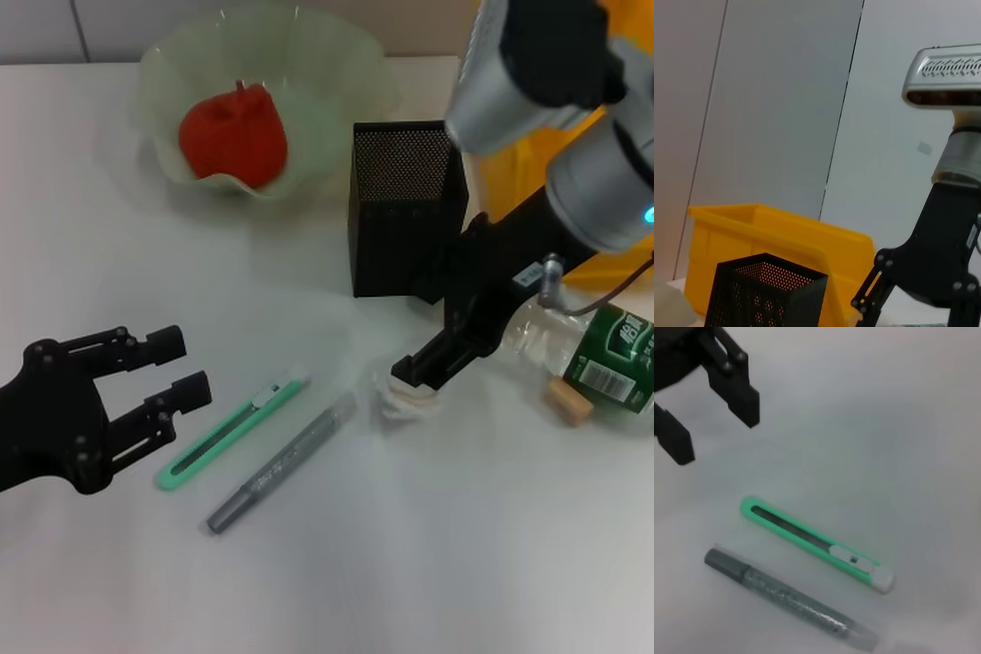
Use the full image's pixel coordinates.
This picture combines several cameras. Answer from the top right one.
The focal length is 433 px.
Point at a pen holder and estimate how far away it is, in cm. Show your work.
Position in the image: (763, 299)
Edges: (711, 293), (824, 293)
Apparent span = 824 - 711 = 113 px
Real span ≈ 9.4 cm
Depth = focal length · real span / apparent span = 433 · 9.4 / 113 = 36.0 cm
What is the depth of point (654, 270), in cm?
56.8
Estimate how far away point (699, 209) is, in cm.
51.0
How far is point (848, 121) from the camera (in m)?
0.975
